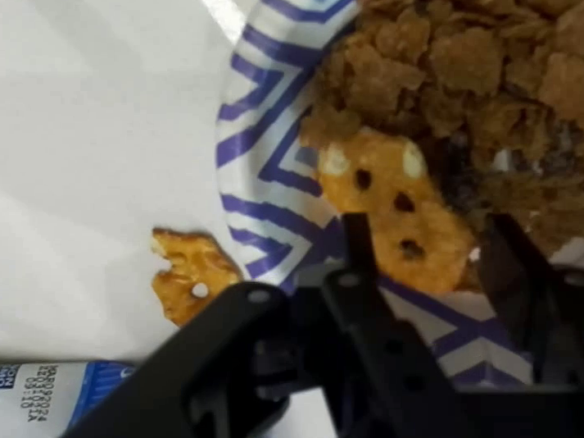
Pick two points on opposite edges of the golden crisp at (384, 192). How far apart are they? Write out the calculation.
True span: about 5.2 cm
Edge pixels: (347, 135), (450, 294)
Span in the image = sqrt((450 - 347)^2 + (294 - 135)^2) = 189 px
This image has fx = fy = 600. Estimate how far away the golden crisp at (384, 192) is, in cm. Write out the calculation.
Distance from the camera = focal length * true span / span in the image = 600 * 5.2 / 189 = 16.5 cm
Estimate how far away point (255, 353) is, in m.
0.108
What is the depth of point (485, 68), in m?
0.160
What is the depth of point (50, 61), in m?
0.199
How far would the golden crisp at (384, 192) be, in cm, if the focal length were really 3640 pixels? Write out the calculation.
Distance from the camera = focal length * true span / span in the image = 3640 * 5.2 / 189 = 100.1 cm
